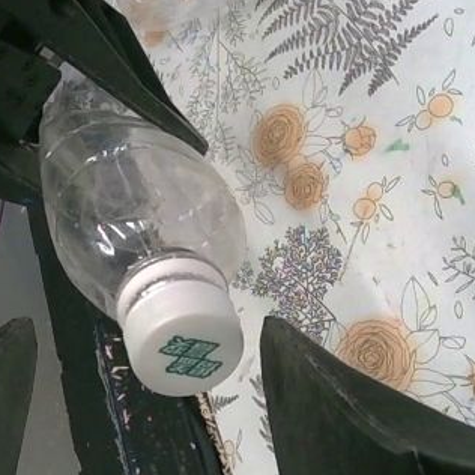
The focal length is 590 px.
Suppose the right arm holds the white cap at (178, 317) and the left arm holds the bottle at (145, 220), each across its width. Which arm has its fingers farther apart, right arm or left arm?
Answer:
Left arm
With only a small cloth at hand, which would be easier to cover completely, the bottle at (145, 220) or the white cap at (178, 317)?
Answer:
The white cap
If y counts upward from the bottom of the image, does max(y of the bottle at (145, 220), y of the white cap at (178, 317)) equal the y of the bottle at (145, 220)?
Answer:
Yes
